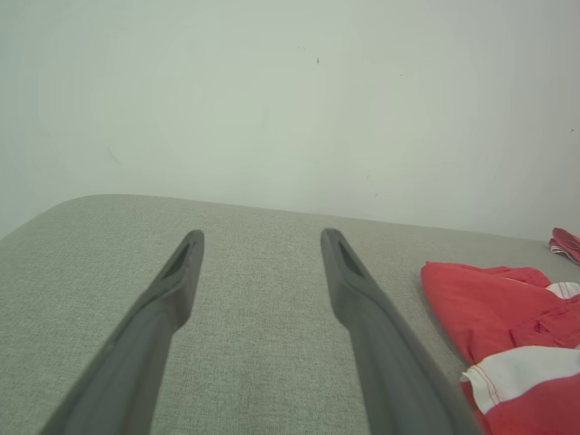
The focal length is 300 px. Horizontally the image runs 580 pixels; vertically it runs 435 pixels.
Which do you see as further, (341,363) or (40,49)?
(40,49)

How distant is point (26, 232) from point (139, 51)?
0.388 meters

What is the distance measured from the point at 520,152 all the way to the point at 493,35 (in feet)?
0.815

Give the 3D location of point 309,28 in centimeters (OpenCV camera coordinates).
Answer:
(3.5, -34.4, 54.3)

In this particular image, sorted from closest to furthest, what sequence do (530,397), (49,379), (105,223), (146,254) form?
1. (49,379)
2. (530,397)
3. (146,254)
4. (105,223)

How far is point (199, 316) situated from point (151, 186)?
46.7 centimetres

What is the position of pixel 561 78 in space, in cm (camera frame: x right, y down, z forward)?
(54.1, -27.7, 61.9)

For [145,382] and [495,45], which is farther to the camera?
[495,45]

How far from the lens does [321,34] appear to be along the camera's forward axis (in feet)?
1.799

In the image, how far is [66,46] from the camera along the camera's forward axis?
50.9 centimetres

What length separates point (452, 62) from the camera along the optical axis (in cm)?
58.9

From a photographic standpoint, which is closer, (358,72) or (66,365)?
(66,365)

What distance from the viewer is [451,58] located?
0.585m

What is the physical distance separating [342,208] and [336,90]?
0.811 ft

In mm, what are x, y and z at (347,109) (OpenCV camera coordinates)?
(112, -216, 603)

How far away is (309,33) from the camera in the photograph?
0.546 metres

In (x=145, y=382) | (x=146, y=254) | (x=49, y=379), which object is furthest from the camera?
(x=146, y=254)

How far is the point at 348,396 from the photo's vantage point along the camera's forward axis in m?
0.211

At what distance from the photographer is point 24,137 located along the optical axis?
0.560 meters

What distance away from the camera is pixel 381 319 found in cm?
7.5

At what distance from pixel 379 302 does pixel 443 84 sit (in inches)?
25.80

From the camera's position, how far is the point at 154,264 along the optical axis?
0.303 meters

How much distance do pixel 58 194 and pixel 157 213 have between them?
0.385 meters
